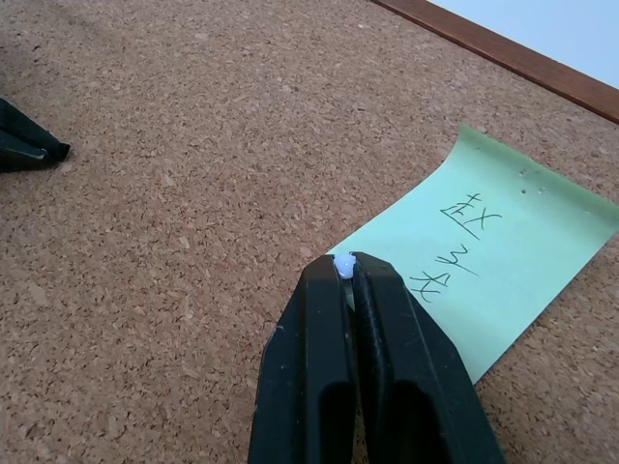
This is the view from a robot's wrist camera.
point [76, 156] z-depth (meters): 0.131
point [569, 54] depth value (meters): 0.179
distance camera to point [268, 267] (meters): 0.110
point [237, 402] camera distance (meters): 0.090
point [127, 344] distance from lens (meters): 0.097
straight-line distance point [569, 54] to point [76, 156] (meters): 0.220
